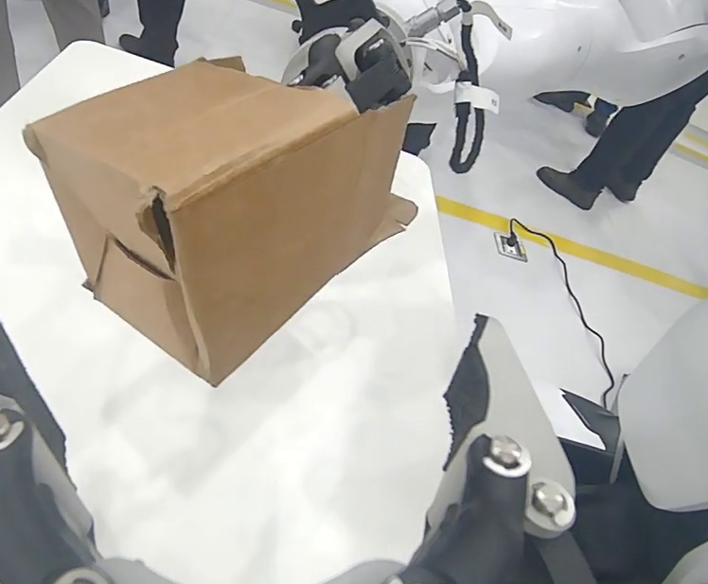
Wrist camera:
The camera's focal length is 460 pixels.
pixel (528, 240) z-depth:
1.97 m.
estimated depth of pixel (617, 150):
2.20 m.
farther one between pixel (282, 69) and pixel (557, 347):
Pixel (282, 69).
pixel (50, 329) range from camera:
0.34 m.
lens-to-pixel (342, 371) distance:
0.45 m.
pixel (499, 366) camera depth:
0.11 m.
